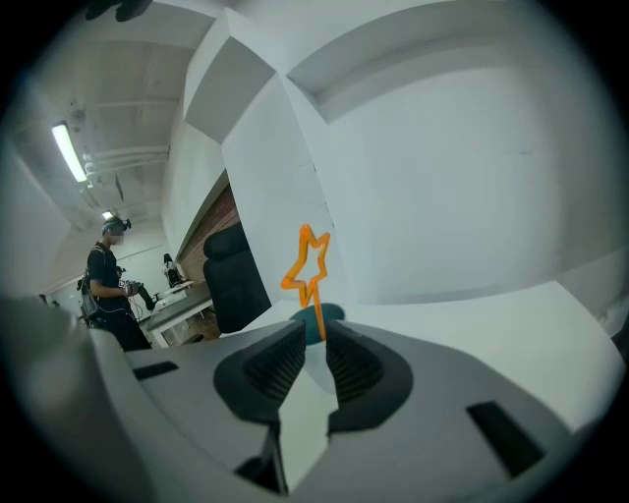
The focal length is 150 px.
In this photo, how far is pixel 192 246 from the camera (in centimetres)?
194.5

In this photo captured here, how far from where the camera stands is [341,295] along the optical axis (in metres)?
0.39

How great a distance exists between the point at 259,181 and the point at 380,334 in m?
0.50

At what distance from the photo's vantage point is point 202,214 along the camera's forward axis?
1160 millimetres

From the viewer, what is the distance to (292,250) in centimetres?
44.2

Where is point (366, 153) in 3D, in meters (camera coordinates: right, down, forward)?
(0.161, -0.295, 0.400)

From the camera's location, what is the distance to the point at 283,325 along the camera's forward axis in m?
0.10

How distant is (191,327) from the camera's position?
2000 millimetres

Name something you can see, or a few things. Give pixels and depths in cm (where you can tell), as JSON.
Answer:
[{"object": "star", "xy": [307, 260]}, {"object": "cup", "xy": [333, 314], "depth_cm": 18.5}, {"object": "person", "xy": [108, 285]}]

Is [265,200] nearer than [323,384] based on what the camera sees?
No

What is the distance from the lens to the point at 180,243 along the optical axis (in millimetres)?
1971

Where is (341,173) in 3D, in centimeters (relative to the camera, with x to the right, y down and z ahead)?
(8.8, -24.3, 44.3)

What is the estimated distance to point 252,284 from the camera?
0.75m

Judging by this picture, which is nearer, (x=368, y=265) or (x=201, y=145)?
(x=368, y=265)

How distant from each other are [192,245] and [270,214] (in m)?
2.29

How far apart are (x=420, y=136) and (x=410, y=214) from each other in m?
0.23

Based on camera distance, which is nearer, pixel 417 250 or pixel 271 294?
pixel 417 250

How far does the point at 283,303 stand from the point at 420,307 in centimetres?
42.2
